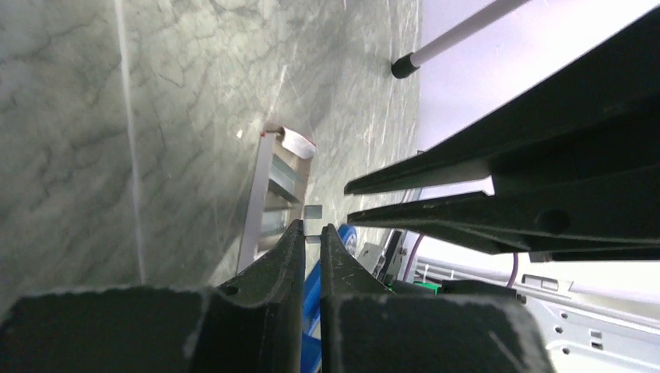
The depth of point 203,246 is 131 mm.
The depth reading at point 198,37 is 113 mm.
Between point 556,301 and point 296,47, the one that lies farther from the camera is point 556,301.
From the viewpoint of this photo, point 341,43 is 219 mm away.
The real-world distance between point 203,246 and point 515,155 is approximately 123 mm.
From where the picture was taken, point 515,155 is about 122 mm away.
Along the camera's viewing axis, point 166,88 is 105 mm out.
